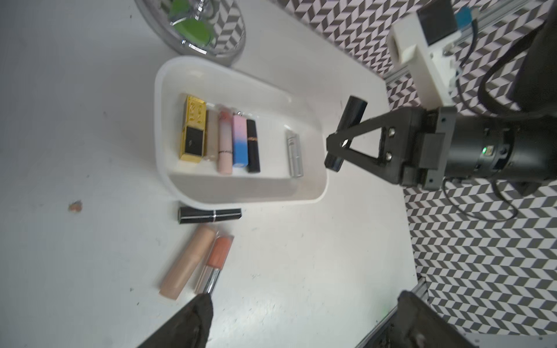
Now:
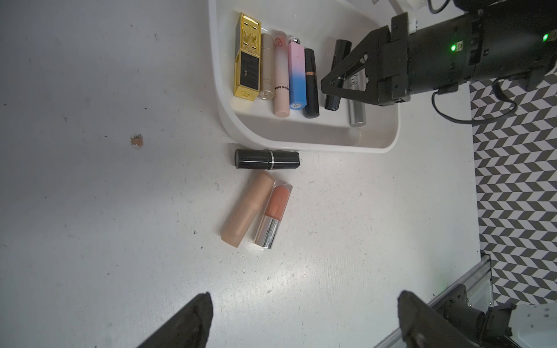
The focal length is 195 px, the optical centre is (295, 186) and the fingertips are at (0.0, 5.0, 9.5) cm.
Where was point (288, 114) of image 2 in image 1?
[231, 173]
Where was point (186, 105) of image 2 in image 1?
[130, 171]
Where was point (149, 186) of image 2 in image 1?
[84, 248]
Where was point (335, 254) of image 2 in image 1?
[278, 293]
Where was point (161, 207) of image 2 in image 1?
[98, 267]
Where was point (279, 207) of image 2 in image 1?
[221, 256]
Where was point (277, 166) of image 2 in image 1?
[219, 218]
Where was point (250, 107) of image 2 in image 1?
[195, 168]
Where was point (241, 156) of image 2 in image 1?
[183, 213]
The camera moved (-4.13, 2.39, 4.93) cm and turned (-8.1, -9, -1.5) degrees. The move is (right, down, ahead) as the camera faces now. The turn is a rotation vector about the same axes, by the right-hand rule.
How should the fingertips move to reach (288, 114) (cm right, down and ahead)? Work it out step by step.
Match in image 1: (231, 173)
Lens distortion: small, but non-square pixels can throw off triangulation
Depth by eye ~ 25.4 cm
Right of the camera ~ -0.8 cm
Down from the camera ~ -8.8 cm
From the fingertips = (right, down, depth) - fingertips = (-0.8, -8.8, 25.4) - (0.0, 5.0, 9.5) = (-0.8, -13.8, 15.9) cm
Between the fingers? no
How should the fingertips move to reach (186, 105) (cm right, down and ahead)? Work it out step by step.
Match in image 1: (130, 171)
Lens distortion: small, but non-square pixels can throw off triangulation
Depth by eye ~ 20.8 cm
Right of the camera ~ -11.7 cm
Down from the camera ~ -8.2 cm
From the fingertips = (right, down, depth) - fingertips = (-11.7, -8.2, 20.8) - (0.0, 5.0, 9.5) = (-11.7, -13.2, 11.3) cm
Between the fingers? no
